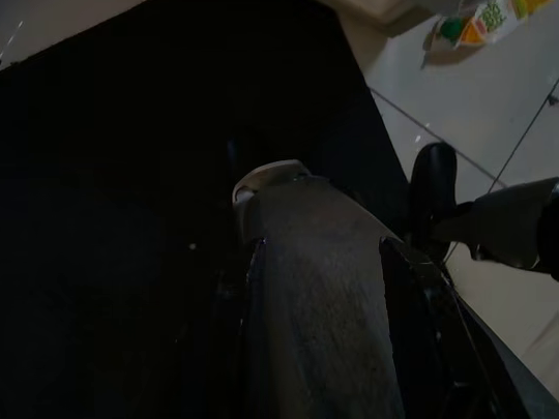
depth reading for the spot at <12, 38>	0.56 m
lens-to-spot at <497, 17> distance	0.57 m
the spot at <546, 90> to the spot at <420, 303> dist	0.76 m
camera depth of the spot at <115, 5>	0.57 m
depth of the spot at <420, 303>	0.08 m
camera range to the spot at <546, 90>	0.68 m
